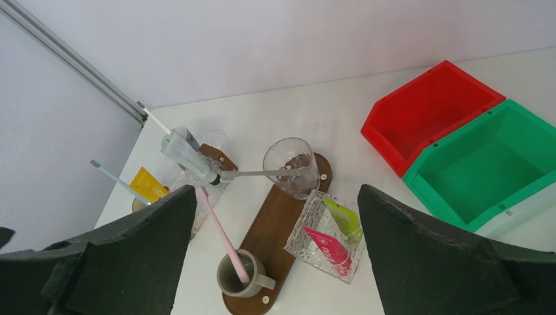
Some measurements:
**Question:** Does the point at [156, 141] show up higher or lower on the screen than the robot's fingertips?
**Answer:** The point at [156, 141] is higher in the image.

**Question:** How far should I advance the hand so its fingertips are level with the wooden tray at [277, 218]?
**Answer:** Roughly 15.1 cm.

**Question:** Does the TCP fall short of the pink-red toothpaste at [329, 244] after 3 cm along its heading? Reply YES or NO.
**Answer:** YES

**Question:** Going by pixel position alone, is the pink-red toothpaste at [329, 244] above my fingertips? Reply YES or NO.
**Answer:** NO.

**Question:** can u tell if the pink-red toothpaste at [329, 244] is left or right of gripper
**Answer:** My answer: right.

